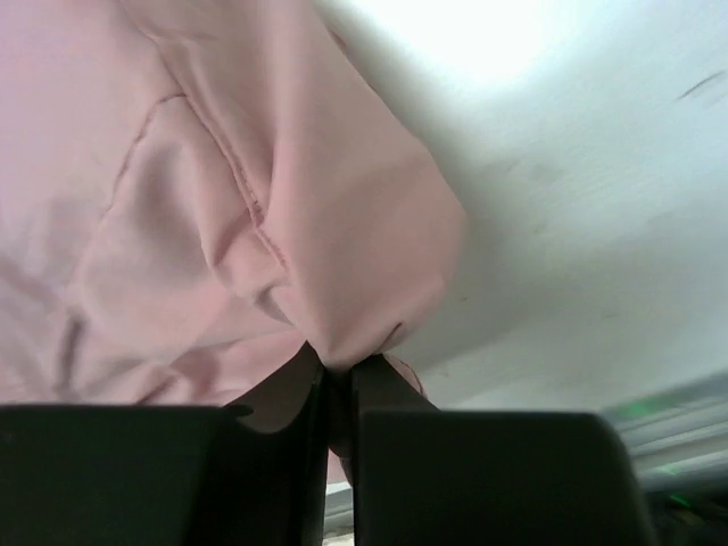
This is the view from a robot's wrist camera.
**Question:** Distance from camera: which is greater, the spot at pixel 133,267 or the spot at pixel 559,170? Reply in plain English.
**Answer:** It's the spot at pixel 133,267.

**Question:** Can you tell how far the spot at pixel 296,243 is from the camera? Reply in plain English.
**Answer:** That's 13.4 cm.

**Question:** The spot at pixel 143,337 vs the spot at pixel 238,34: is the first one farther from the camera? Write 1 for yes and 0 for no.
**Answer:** 1

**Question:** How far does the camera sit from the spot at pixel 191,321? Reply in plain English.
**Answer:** Close to 22.2 cm.

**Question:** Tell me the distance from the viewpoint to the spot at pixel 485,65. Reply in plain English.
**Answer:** It's roughly 19.3 cm from the lens.

